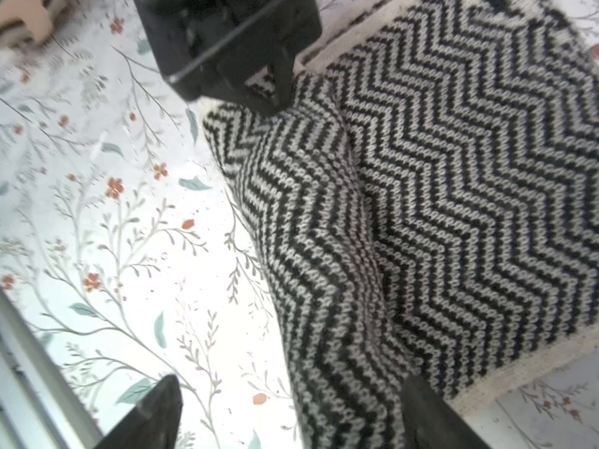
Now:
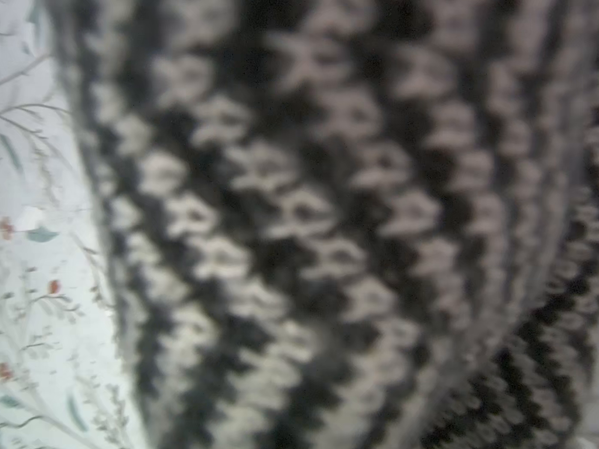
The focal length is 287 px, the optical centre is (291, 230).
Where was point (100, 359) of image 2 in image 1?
[208, 288]
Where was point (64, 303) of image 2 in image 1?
[193, 238]
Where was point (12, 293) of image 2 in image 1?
[138, 219]
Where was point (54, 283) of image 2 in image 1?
[189, 222]
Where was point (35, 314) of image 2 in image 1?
[156, 240]
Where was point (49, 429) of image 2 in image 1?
[121, 341]
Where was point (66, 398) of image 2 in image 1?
[155, 316]
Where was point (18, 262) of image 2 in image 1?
[160, 198]
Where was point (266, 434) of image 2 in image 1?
moved
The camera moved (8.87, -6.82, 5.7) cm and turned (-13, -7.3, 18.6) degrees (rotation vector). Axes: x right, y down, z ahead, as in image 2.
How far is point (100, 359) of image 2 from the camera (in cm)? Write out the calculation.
Same point in image 1: (208, 288)
Lens distortion: small, but non-square pixels can throw off triangulation
Depth ~ 17.3 cm
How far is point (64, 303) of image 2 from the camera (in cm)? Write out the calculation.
Same point in image 1: (193, 238)
Lens distortion: small
Corrected for the turn = (193, 238) rotated by (13, 7.3, -18.6) degrees = (228, 199)
Parallax in x = 228 - 64 = 164 px
Pixels from centre = 228 - 291 = -63 px
Depth = (focal length * move right - pixels from centre * move ahead) / parallax = (287 * 8.87 - (-63) * 5.7) / 164 = (2545.69 - (-359.1)) / 164 = 2904.79 / 164 = 17.7 cm
